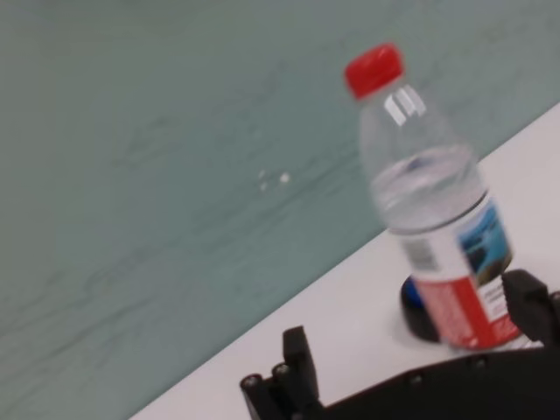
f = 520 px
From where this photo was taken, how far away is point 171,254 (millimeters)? 550
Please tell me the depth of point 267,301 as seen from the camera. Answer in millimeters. 602
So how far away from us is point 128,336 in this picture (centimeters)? 54.3
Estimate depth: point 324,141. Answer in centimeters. 60.7
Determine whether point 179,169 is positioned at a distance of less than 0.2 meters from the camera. Nope
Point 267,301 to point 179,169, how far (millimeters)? 180
